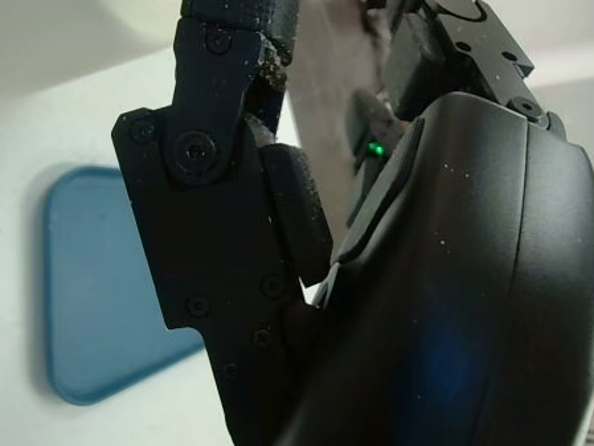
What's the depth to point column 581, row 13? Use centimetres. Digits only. 245.0
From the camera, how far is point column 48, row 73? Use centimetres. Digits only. 17.5
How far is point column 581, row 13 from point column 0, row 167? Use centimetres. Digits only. 333.6
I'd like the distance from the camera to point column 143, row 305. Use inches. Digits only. 13.1
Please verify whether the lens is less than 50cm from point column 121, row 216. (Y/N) Y
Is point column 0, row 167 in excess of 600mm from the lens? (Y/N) N
